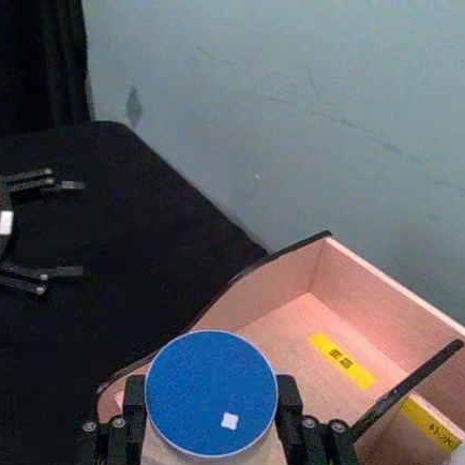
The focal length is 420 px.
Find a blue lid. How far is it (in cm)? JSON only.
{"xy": [211, 385], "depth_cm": 14.9}
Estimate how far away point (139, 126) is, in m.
0.737
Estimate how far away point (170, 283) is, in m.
0.461
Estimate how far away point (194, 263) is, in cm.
48.8
